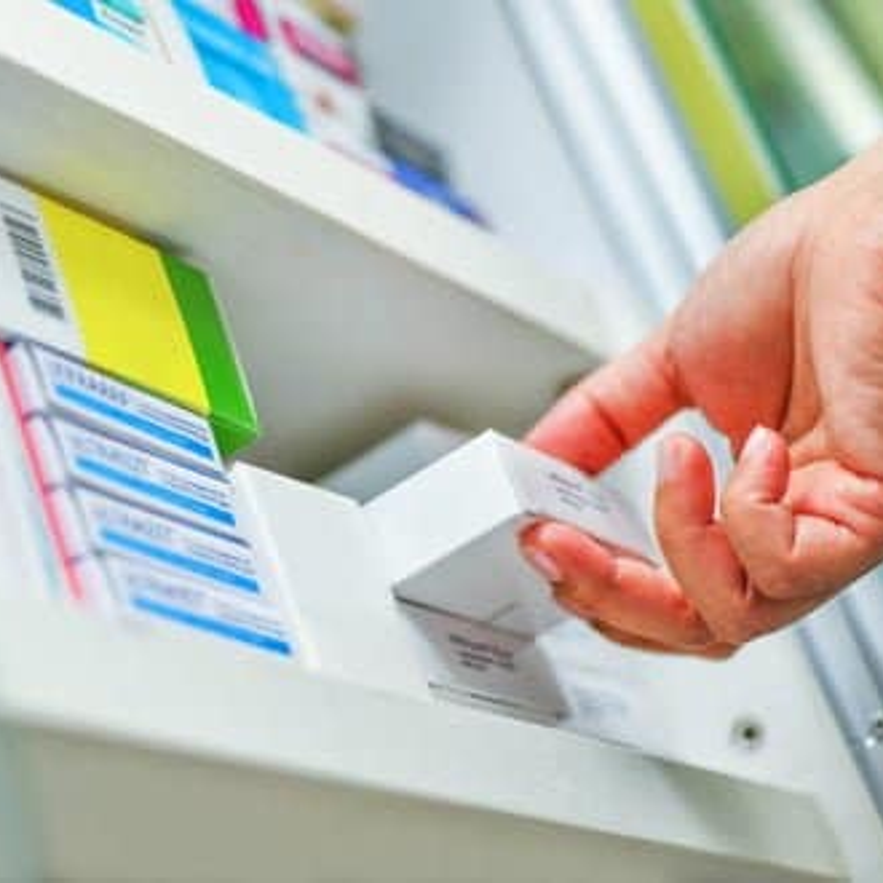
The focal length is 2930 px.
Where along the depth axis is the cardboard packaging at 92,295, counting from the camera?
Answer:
about 94.1 cm
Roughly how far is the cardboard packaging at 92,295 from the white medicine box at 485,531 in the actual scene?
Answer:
about 15.0 cm
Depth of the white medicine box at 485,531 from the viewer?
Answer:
about 96.0 cm
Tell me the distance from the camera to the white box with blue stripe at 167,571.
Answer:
about 85.7 cm
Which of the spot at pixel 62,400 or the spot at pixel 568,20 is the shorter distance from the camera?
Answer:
the spot at pixel 62,400
